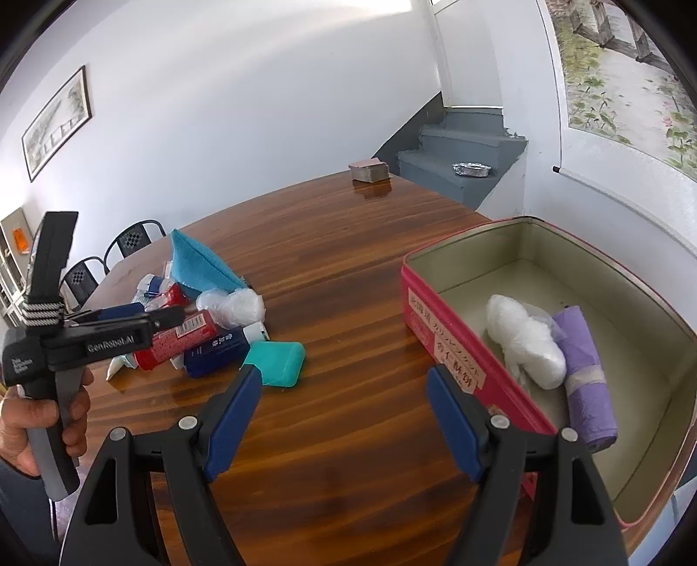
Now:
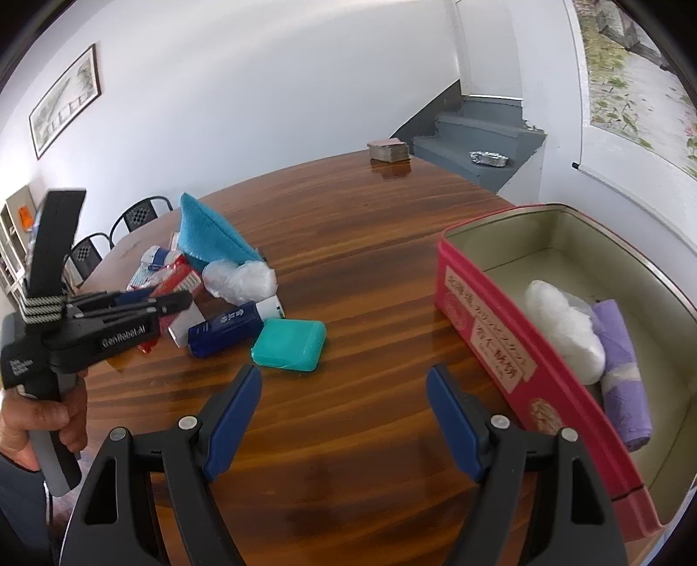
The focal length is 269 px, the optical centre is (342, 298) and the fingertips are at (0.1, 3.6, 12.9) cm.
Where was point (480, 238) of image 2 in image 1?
[445, 257]
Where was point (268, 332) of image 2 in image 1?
[254, 353]
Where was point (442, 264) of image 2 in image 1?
[405, 286]
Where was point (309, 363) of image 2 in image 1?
[290, 379]
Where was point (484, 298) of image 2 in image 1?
[438, 317]
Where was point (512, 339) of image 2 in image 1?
[464, 352]
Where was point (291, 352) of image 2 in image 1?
[275, 370]
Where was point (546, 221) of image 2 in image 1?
[513, 234]
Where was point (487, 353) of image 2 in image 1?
[448, 364]
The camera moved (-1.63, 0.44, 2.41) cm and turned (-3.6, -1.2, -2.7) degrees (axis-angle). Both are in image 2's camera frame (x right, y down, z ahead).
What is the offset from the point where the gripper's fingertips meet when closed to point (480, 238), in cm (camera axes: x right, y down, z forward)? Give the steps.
In image 1: (445, 257)
Lens distortion: too large to triangulate
Depth ≈ 19.6 cm
Right of the camera ≈ 11.3 cm
Down from the camera ≈ -4.9 cm
From the fingertips = (right, down, depth) − fingertips = (11.3, -4.9, 19.6) − (0.1, 3.6, 12.9) = (11.2, -8.5, 6.7) cm
Between the fingers? no
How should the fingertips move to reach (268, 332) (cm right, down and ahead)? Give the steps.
In image 1: (254, 353)
Lens distortion: small
With the camera's turn undone = (254, 353) rotated by (3.6, 1.2, 2.7) degrees = (259, 331)
Disparity in x = 259 − 268 = -9 px, too small to triangulate
Depth ≈ 19.5 cm
Right of the camera ≈ -5.5 cm
Down from the camera ≈ 2.6 cm
From the fingertips = (right, down, depth) − fingertips = (-5.5, 2.6, 19.5) − (0.1, 3.6, 12.9) = (-5.6, -1.0, 6.6) cm
Between the fingers? no
